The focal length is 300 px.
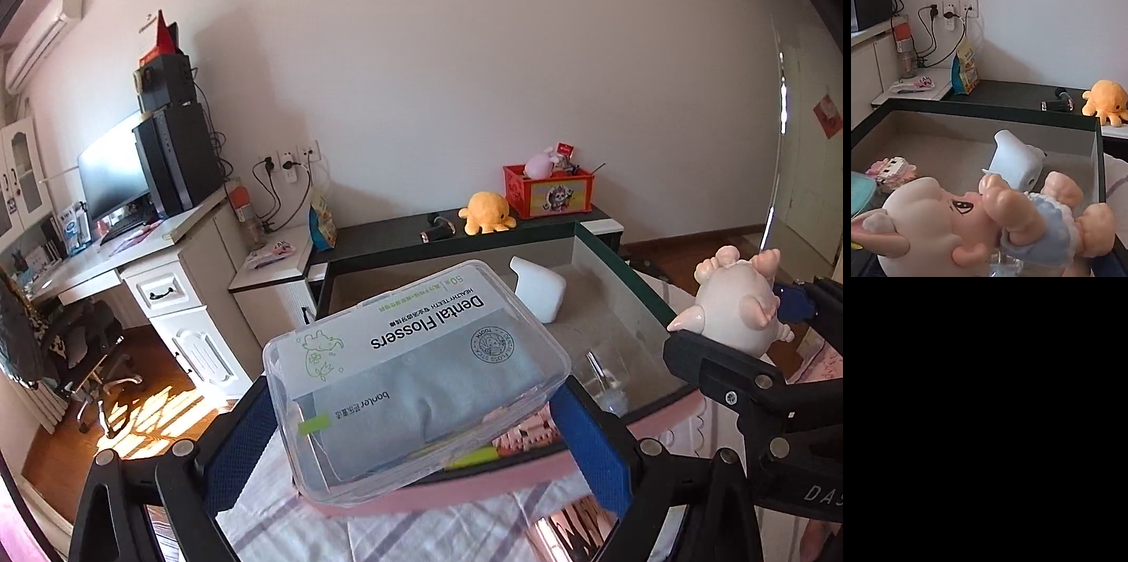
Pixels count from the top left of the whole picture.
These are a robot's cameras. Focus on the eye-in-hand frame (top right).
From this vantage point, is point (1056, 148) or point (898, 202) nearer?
point (898, 202)

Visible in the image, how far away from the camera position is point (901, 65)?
4.472 feet

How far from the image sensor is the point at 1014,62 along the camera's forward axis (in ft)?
4.460

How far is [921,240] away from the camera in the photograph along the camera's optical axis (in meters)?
0.078

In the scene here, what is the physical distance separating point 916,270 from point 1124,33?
1.327 metres

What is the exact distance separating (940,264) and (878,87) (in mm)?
1284

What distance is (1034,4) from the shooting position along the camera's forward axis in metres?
1.193

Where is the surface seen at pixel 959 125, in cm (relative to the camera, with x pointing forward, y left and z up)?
(38.7, 3.9, 1.7)

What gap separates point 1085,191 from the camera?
307mm

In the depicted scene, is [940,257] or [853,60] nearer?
[940,257]

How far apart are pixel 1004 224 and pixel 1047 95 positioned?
1.228 metres

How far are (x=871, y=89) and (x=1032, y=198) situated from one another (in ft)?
4.088

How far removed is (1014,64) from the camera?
1.362m

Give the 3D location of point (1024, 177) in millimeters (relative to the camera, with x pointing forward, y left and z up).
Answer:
(280, -34, -37)

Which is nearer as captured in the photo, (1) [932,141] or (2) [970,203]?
(2) [970,203]

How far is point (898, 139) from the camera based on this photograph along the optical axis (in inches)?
15.71

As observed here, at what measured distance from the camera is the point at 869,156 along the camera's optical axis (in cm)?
35.2
